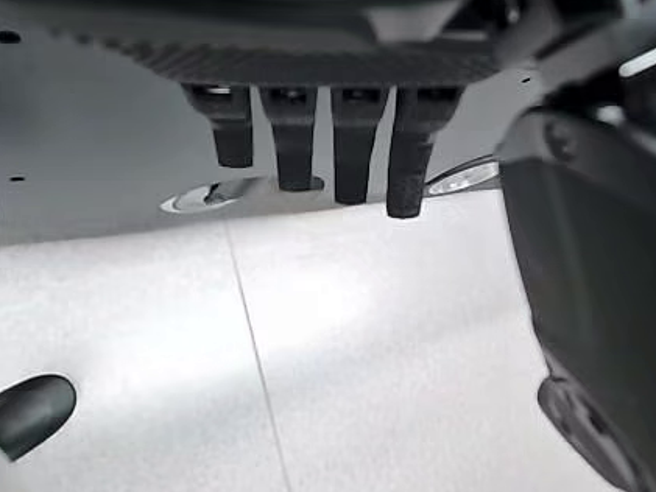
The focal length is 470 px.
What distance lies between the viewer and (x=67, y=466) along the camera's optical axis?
0.503 m

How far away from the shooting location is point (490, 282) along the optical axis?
0.916 metres

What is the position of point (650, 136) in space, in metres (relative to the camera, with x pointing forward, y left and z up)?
(0.058, -0.039, 0.013)

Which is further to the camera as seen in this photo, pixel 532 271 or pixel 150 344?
pixel 150 344

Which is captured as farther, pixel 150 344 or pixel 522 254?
pixel 150 344

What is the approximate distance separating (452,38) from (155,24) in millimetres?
38

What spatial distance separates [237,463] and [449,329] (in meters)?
0.420

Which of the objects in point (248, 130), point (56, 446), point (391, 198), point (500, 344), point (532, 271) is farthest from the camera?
point (500, 344)

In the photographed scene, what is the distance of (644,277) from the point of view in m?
0.065

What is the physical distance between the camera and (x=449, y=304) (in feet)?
2.776

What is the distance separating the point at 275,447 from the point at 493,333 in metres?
0.467

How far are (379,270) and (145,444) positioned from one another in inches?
16.75

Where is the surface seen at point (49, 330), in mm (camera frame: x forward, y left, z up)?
(524, 311, -94)

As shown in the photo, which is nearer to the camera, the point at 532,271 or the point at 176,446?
the point at 532,271

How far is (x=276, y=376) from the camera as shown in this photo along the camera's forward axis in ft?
2.120

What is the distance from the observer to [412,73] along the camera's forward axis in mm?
69

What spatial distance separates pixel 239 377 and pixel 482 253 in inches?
21.45

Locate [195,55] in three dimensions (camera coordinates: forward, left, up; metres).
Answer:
(0.068, 0.019, 0.028)

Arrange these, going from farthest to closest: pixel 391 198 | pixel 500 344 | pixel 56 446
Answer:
pixel 500 344 > pixel 56 446 > pixel 391 198

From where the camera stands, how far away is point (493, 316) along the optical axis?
895mm

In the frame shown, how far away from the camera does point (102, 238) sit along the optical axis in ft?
1.883

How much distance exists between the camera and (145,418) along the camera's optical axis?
55.2cm

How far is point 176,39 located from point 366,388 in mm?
697
